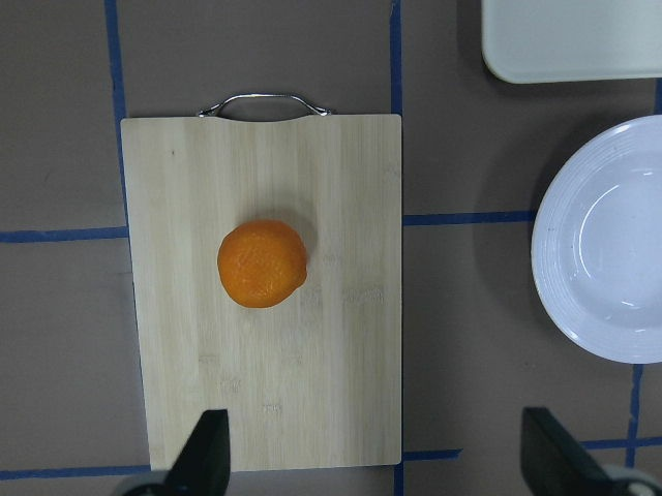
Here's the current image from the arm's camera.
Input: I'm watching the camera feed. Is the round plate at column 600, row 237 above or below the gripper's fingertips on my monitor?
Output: above
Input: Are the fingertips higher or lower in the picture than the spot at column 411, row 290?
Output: lower
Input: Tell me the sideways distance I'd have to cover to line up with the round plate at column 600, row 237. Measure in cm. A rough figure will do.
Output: 24 cm to the right
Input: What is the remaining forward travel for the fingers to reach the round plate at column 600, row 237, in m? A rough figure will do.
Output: 0.29 m
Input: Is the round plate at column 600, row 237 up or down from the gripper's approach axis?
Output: up
